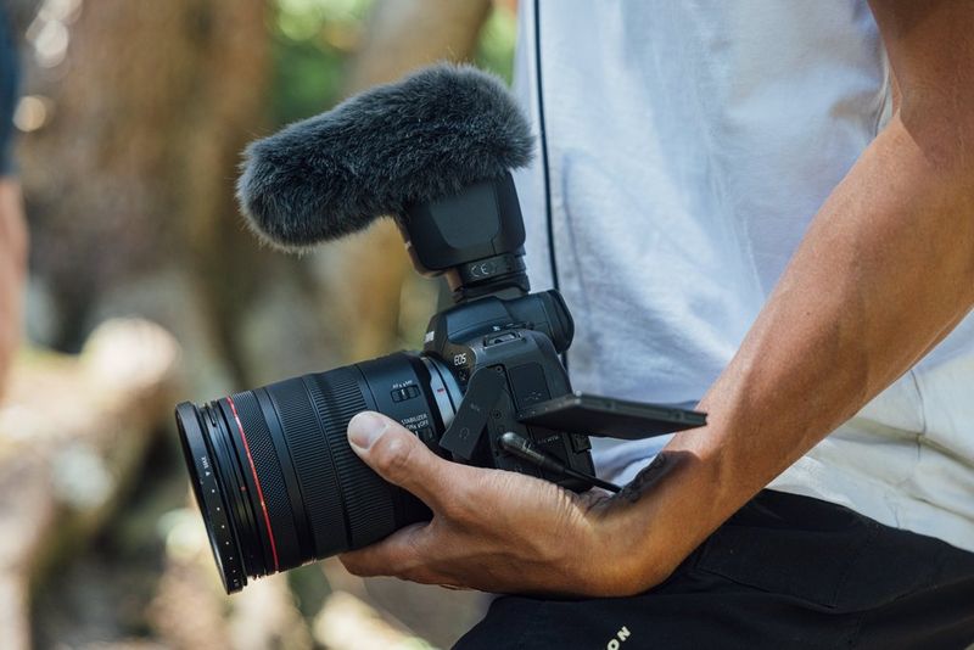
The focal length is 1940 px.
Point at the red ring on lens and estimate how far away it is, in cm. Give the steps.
Position in the image: (256, 483)
Opposite edges: (230, 397), (279, 570)
Apparent span = √((279 − 230)² + (570 − 397)²) = 180 px
Real span ≈ 8.4 cm
Depth = focal length × real span ÷ apparent span = 1940 × 8.4 ÷ 180 = 90.5 cm
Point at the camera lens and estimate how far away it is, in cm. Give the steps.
Position in the image: (304, 463)
Opposite edges: (205, 521), (448, 380)
Apparent span = √((448 − 205)² + (521 − 380)²) = 281 px
Real span ≈ 13.2 cm
Depth = focal length × real span ÷ apparent span = 1940 × 13.2 ÷ 281 = 91.1 cm
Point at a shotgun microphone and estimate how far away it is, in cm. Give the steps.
Position in the image: (382, 156)
Opposite edges: (241, 207), (516, 107)
Apparent span = √((516 − 241)² + (207 − 107)²) = 293 px
Real span ≈ 13.8 cm
Depth = focal length × real span ÷ apparent span = 1940 × 13.8 ÷ 293 = 91.4 cm
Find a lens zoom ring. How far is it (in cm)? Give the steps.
Position in the image: (348, 464)
Opposite edges: (330, 371), (375, 541)
Apparent span = √((375 − 330)² + (541 − 371)²) = 176 px
Real span ≈ 8.2 cm
Depth = focal length × real span ÷ apparent span = 1940 × 8.2 ÷ 176 = 90.4 cm
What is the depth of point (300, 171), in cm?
91.1
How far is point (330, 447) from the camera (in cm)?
90.6
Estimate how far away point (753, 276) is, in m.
0.917
